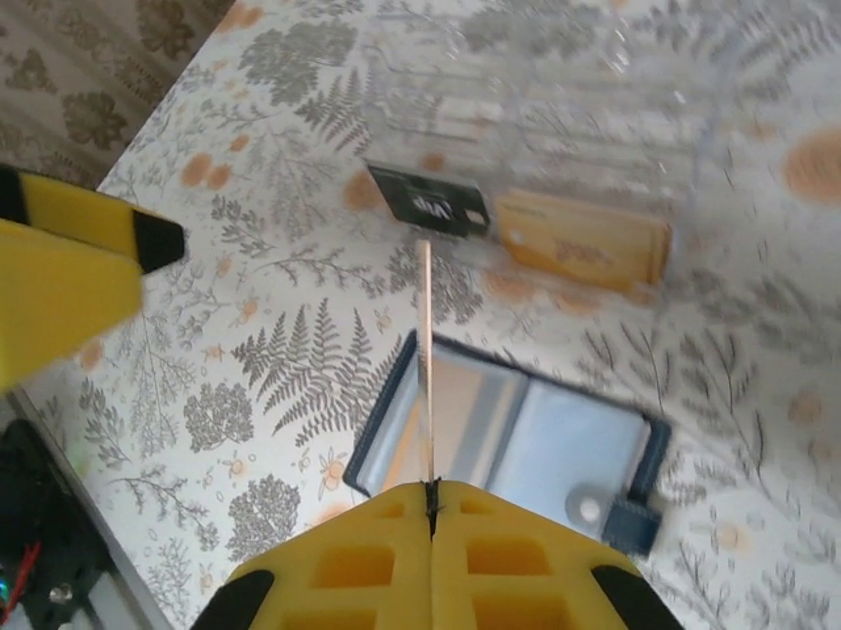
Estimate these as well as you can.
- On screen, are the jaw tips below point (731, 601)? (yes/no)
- no
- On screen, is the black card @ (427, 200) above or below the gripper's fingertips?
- above
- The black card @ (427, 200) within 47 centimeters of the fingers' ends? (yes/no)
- yes
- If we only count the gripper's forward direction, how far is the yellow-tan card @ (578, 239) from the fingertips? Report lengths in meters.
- 0.19 meters
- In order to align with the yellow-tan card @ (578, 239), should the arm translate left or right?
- right
